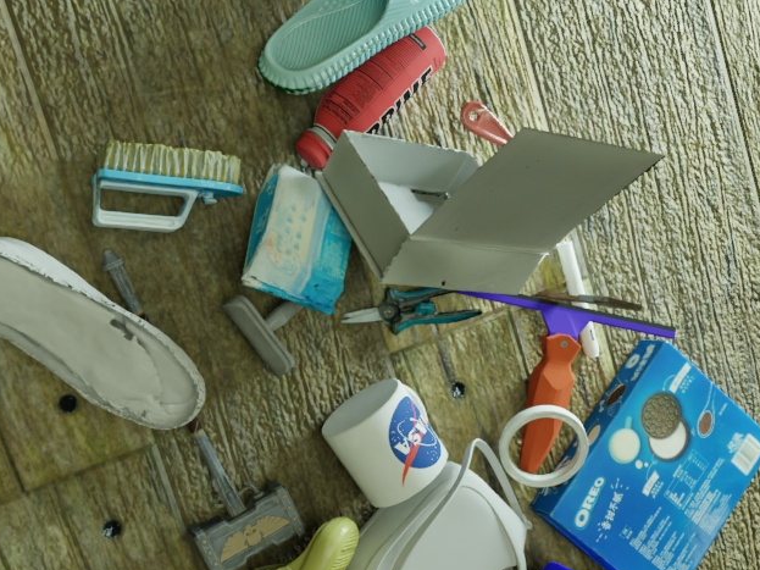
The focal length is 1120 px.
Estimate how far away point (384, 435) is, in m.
1.067
